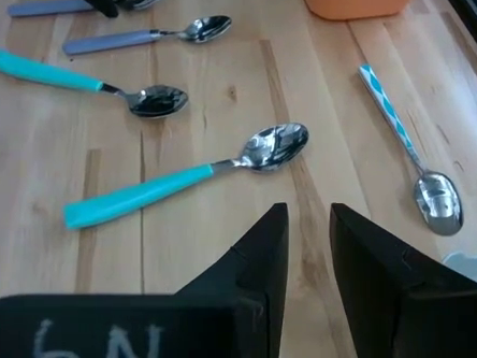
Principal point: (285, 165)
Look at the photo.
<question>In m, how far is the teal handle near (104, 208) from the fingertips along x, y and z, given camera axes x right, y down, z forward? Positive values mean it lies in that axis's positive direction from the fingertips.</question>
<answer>(-0.139, 0.016, 0.144)</answer>
